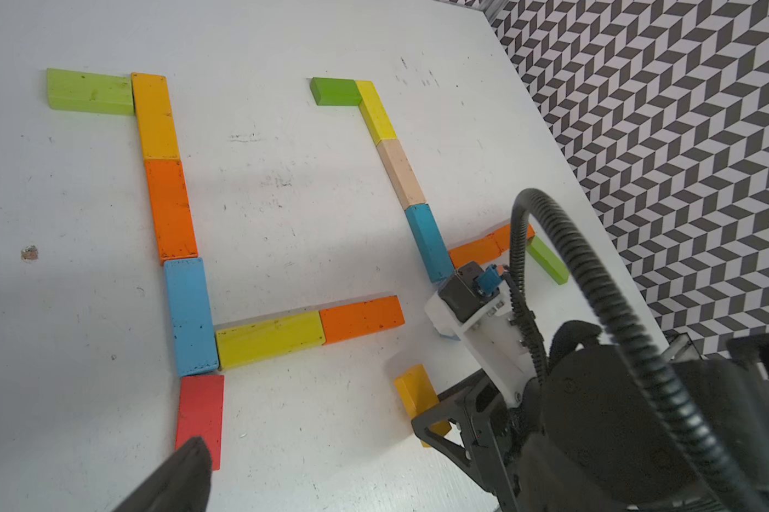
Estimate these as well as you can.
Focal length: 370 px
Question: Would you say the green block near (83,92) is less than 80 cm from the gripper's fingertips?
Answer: Yes.

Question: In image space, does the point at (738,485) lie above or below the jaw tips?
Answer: Below.

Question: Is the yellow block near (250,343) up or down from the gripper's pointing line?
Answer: Down.

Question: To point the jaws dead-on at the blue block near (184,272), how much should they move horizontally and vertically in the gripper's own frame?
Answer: Left 13.0 cm, then down 7.1 cm.

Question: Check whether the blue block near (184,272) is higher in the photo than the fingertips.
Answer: Yes.

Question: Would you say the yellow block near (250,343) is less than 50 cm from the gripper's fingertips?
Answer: Yes.

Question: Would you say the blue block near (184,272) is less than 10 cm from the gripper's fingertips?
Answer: No.

